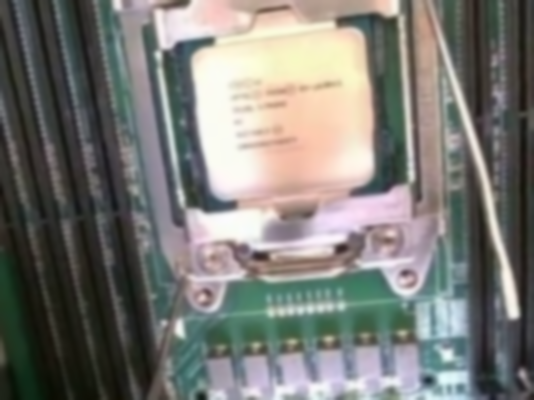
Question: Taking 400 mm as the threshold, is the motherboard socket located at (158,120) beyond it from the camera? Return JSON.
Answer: {"value": false}

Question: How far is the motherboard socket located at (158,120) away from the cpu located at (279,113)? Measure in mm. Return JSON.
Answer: {"value_mm": 32}

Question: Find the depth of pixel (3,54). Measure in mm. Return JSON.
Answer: {"value_mm": 183}

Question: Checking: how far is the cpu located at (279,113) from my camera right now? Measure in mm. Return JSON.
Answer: {"value_mm": 179}

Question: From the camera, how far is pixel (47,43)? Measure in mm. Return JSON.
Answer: {"value_mm": 183}

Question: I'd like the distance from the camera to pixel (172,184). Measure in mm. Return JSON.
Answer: {"value_mm": 188}

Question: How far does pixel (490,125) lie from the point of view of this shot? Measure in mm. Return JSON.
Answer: {"value_mm": 180}

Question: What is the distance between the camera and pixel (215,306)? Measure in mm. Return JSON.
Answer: {"value_mm": 198}

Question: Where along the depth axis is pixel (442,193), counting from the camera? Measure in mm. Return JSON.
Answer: {"value_mm": 188}

